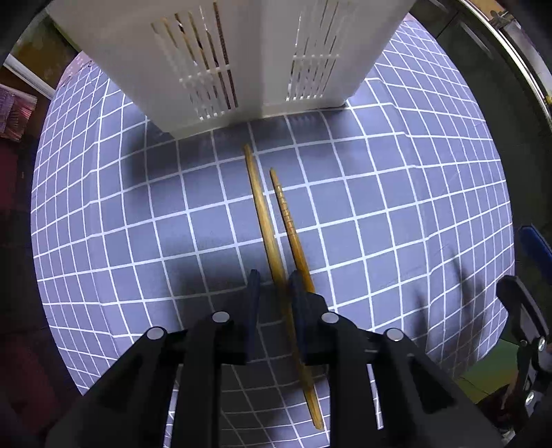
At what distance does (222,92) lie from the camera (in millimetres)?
93

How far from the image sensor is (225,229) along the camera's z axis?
0.128 meters

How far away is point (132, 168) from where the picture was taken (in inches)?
5.06

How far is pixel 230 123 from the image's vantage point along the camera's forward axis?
12.9 centimetres

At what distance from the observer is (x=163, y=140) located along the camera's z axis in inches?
5.11

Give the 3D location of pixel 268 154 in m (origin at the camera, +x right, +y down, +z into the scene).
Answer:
(-0.003, -0.045, 0.131)

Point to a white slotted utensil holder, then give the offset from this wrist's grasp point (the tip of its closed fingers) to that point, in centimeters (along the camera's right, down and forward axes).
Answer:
(262, 69), offset (-0.6, -10.9, -4.9)

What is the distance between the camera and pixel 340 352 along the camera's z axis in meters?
0.060

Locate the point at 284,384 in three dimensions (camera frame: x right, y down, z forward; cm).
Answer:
(0.7, 11.7, 12.4)

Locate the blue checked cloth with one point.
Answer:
(379,206)

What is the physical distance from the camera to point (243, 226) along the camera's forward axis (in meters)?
0.129

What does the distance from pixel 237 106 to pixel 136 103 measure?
5.9 cm

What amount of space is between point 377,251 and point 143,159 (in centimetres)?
17.7

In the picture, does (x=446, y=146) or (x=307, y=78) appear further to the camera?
(x=446, y=146)

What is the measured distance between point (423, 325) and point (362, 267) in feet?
0.280

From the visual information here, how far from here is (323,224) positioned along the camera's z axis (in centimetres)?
13.0

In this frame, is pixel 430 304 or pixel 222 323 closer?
pixel 222 323

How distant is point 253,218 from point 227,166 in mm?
37
